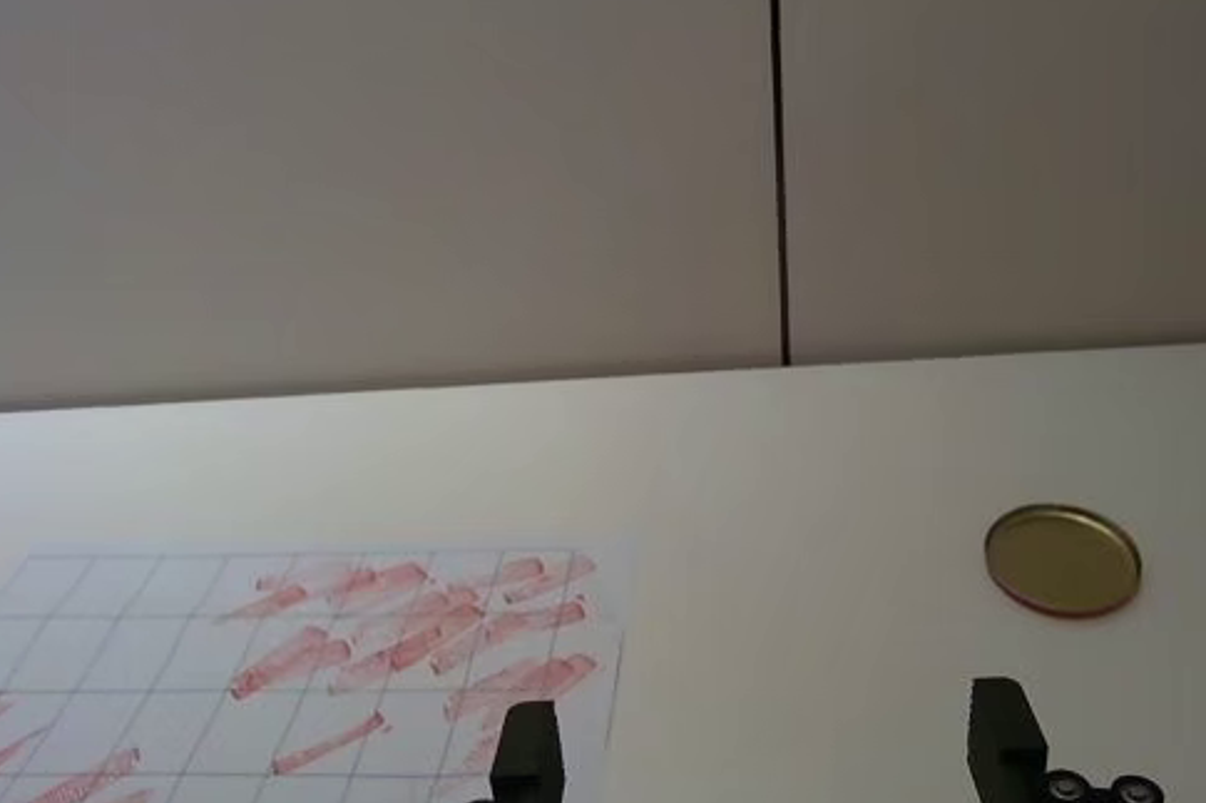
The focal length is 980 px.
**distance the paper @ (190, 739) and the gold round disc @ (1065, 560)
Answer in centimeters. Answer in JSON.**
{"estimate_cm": 37.2}

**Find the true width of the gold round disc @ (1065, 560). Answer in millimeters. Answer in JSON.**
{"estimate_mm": 66}

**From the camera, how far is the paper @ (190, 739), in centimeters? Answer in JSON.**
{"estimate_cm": 38.6}

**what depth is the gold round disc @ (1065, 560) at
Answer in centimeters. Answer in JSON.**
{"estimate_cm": 43.4}

